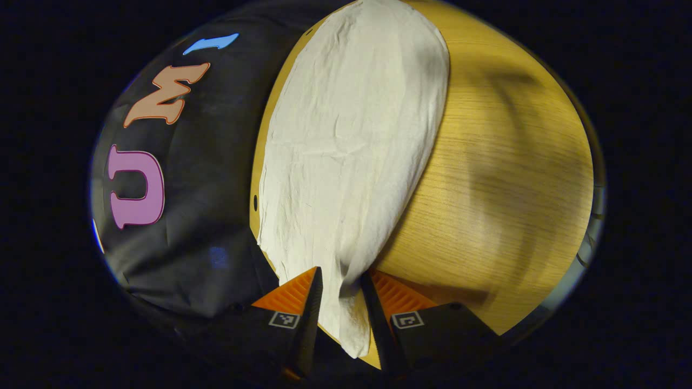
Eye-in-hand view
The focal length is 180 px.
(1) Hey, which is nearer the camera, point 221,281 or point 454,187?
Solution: point 454,187
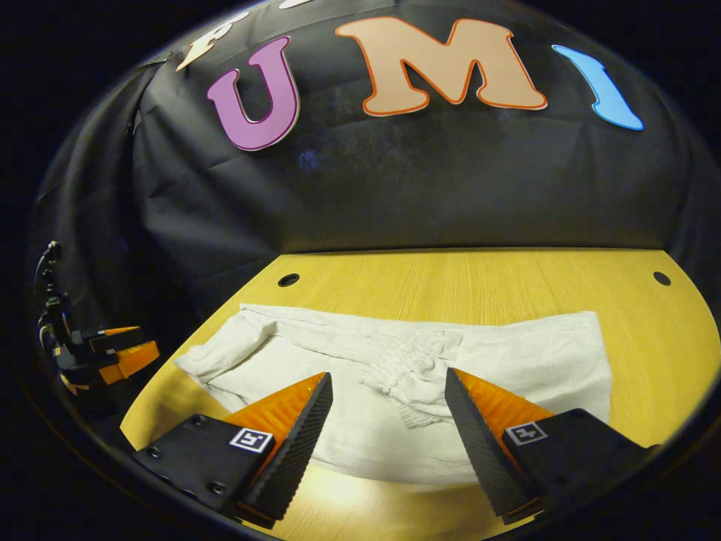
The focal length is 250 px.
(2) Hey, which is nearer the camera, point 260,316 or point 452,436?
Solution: point 452,436
